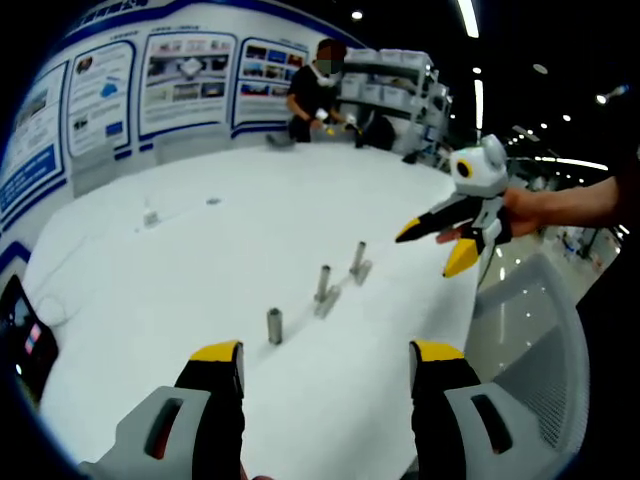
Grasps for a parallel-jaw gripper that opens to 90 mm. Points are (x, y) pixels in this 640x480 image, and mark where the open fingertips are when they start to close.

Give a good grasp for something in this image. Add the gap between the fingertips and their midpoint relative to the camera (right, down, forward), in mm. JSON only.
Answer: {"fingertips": [[346, 257], [368, 258]], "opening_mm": 37, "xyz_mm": [54, 21, 330]}

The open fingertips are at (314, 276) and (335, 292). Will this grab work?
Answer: Yes

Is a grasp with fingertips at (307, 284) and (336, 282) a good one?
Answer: Yes

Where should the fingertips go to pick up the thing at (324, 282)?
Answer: [[306, 288], [337, 281]]

